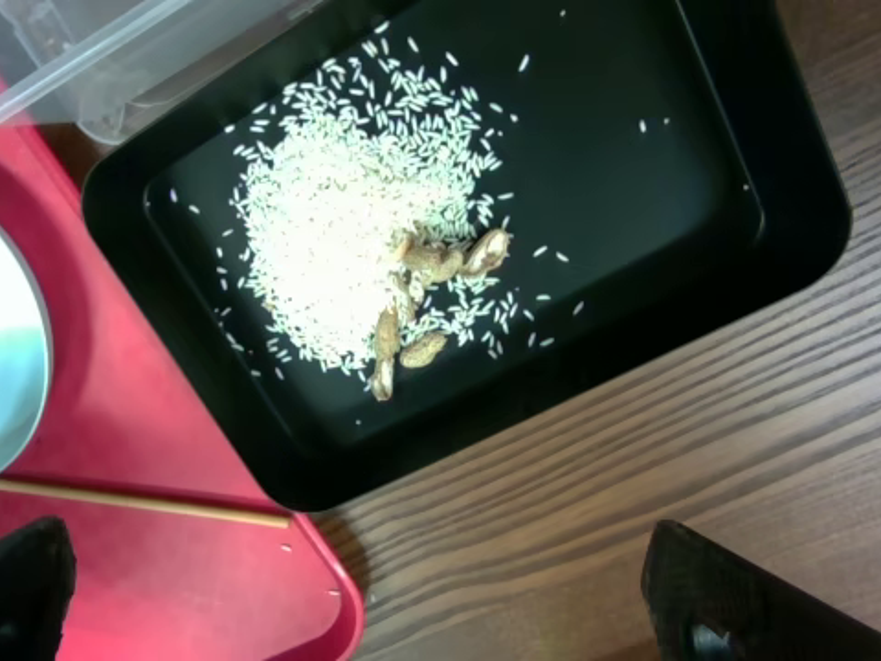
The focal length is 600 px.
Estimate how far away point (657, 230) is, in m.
0.269
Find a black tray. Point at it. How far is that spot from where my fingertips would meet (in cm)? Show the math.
Where the fingertips would meet: at (356, 548), depth ≈ 9.5 cm
Black tray: at (691, 210), depth ≈ 26.5 cm
Forward = object depth - fingertip depth = 26.5 - 9.5 = 17.0 cm
Right of the fingertips ≈ 15.0 cm
Down from the fingertips ≈ -8.8 cm
Distance = sqrt(forward^2 + right^2 + down^2) = sqrt(17.0^2 + 15.0^2 + (-8.8)^2) = 24.3 cm
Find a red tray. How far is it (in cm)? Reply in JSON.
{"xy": [210, 590], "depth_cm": 35.4}
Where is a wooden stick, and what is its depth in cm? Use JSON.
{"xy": [166, 505], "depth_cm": 33.7}
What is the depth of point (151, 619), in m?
0.365
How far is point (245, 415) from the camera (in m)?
0.299
